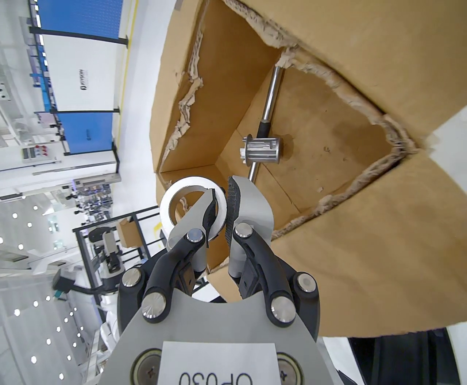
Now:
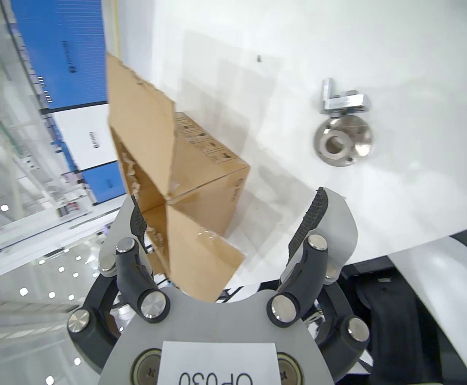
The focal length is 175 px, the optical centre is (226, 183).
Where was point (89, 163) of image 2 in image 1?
[70, 106]
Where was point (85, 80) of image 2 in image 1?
[91, 9]
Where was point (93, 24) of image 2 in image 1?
out of view
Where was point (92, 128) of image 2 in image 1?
[83, 65]
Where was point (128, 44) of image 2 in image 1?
out of view
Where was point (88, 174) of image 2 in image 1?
[65, 118]
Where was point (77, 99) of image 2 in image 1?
[75, 27]
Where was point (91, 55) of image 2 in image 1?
out of view
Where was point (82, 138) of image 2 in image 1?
[69, 75]
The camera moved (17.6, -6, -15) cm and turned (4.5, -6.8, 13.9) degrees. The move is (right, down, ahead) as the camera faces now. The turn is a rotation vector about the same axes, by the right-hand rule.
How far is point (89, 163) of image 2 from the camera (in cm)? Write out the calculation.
Same point in image 1: (70, 106)
Lens distortion: too large to triangulate
Estimated depth ≈ 340.6 cm
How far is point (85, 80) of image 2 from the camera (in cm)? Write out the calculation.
Same point in image 1: (91, 9)
Lens distortion: too large to triangulate
Estimated depth ≈ 234.0 cm
